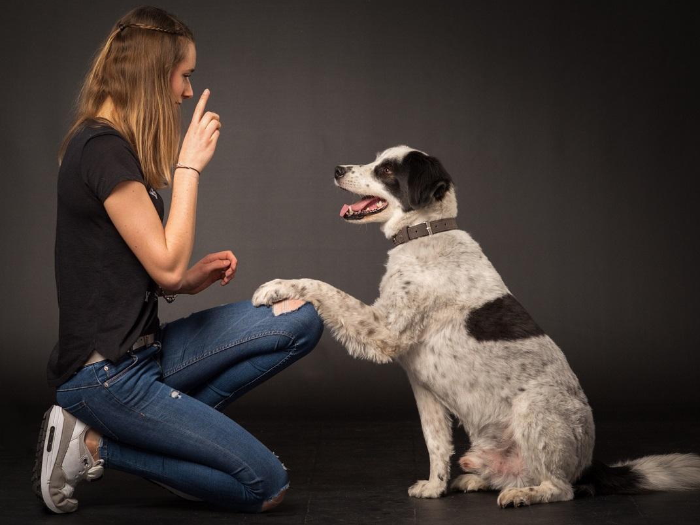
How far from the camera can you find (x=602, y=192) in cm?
590

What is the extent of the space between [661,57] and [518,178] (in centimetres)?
105

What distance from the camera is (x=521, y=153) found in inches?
231

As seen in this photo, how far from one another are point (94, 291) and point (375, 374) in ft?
8.30

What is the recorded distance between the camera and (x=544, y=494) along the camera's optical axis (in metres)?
3.47

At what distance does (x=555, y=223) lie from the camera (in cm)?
586

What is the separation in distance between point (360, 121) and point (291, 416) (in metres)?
1.79

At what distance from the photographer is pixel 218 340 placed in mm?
3468

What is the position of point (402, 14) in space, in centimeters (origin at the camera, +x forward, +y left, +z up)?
(575, -29, 139)

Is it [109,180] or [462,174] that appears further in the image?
[462,174]

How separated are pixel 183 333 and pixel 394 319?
738 millimetres

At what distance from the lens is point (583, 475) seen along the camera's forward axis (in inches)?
142

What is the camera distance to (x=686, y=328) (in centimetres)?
576

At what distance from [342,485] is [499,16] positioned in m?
3.13

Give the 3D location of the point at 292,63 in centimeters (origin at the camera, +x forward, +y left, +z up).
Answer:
(577, 32, 112)

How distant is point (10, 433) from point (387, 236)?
1.92 m

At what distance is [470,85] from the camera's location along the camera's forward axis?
5830 mm

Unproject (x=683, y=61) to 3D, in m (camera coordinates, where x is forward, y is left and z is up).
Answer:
(5.82, -1.89, 1.14)

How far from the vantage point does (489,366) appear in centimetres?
359

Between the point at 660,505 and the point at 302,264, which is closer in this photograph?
the point at 660,505

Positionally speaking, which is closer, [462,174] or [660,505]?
[660,505]
